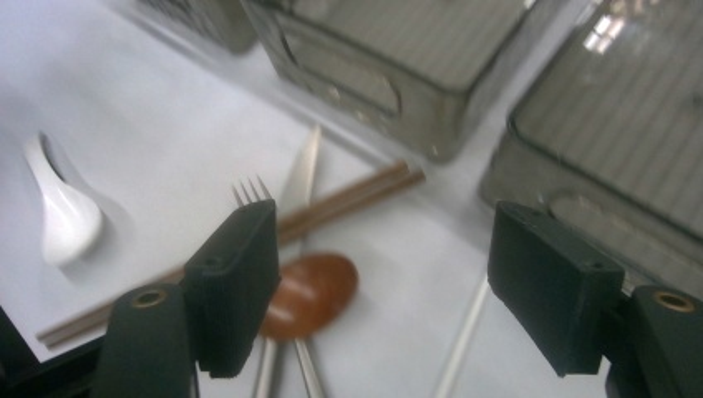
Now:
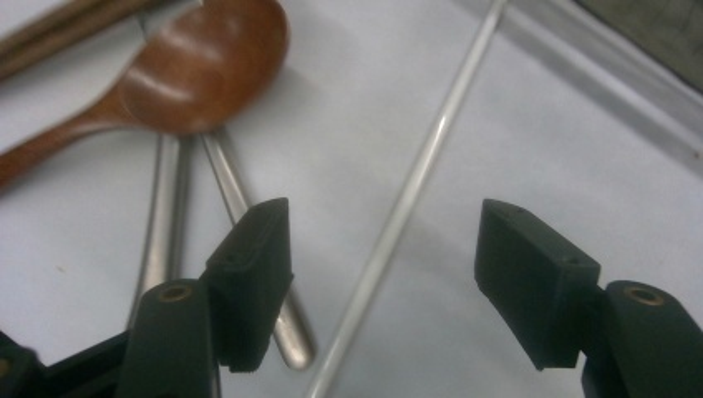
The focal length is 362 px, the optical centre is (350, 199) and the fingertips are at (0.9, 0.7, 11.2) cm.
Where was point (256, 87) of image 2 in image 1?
[335, 311]
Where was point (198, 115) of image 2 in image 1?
[292, 326]
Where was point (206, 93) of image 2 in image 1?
[300, 313]
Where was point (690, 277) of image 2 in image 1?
out of view
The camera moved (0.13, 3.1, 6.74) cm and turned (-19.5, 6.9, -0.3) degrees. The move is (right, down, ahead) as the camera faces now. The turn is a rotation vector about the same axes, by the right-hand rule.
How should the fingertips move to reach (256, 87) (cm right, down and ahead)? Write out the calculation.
Same point in image 1: (335, 311)
Lens distortion: small
Corrected for the turn = (335, 311) rotated by (19.5, -6.9, 0.3) degrees = (292, 185)
Disparity in y = 185 − 87 = 98 px
Pixels from centre = 185 − 199 = -14 px
Depth = (focal length × move down − pixels from centre × move ahead) / disparity = (362 × 3.1 − (-14) × 6.74) / 98 = (1122.2 − (-94.36)) / 98 = 1216.56 / 98 = 12.4 cm
Right of the camera = (x − centre x) × depth / focal length = (256 − 350) × 12.4 / 362 = -3.2 cm
Down from the camera = (y − centre y) × depth / focal length = (87 − 199) × 12.4 / 362 = -3.8 cm
Offset = (right, down, depth) − fingertips = (-3.2, -3.8, 12.4) − (0.9, 0.7, 11.2) = (-4.1, -4.5, 1.2) cm
Between the fingers? no
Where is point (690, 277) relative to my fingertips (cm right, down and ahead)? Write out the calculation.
Same point in image 1: out of view, so can't triangulate
Depth by eye ≈ 13.6 cm
Right of the camera = (x − centre x) × depth / focal length = (690 − 350) × 13.6 / 362 = 12.8 cm
Down from the camera = (y − centre y) × depth / focal length = (277 − 199) × 13.6 / 362 = 2.9 cm
Offset = (right, down, depth) − fingertips = (12.8, 2.9, 13.6) − (0.9, 0.7, 11.2) = (11.9, 2.2, 2.4) cm
Between the fingers? no
